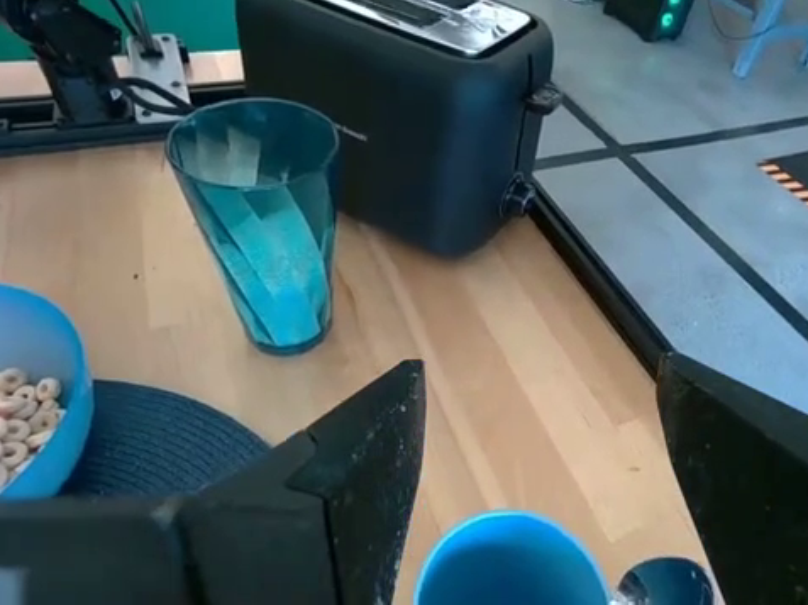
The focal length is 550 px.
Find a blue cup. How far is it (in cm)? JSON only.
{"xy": [509, 560], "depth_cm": 24.9}
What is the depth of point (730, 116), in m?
2.595
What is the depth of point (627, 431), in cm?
38.2
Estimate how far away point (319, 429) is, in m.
0.075
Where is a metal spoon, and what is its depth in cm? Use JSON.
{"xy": [663, 580], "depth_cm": 18.9}
